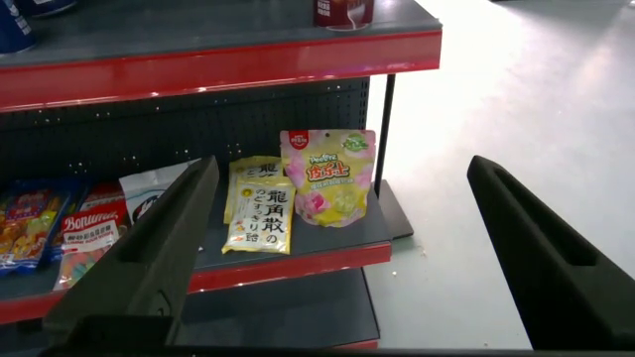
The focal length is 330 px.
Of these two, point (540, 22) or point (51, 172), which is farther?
point (540, 22)

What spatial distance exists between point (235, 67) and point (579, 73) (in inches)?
95.48

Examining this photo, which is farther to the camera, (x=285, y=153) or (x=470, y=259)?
(x=470, y=259)

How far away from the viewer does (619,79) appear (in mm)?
1957

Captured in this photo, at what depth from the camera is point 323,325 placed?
0.96 meters

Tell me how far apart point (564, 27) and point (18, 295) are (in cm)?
320.2

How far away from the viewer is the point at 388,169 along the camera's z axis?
1488mm

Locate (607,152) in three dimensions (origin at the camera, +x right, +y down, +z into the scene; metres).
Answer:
(1.386, -0.138, 1.570)

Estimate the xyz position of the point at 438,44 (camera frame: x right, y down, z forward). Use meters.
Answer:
(0.129, -0.148, 0.352)

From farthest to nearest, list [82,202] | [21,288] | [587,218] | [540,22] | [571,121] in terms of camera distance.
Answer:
[540,22], [571,121], [587,218], [82,202], [21,288]

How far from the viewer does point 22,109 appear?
31.7 cm

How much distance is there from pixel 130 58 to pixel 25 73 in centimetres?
9.7

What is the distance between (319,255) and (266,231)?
118mm

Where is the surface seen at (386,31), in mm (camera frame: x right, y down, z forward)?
(71, -157, 341)

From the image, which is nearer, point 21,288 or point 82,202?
point 21,288

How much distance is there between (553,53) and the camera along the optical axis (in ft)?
7.02

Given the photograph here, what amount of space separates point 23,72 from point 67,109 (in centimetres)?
42.6

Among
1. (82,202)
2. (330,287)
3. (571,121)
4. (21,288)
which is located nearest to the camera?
(21,288)

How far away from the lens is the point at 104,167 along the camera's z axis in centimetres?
77.5

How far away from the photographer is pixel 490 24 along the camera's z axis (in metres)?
2.38

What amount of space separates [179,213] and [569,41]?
115.51 inches

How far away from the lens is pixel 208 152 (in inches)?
31.08

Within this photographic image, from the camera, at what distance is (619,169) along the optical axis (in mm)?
1501
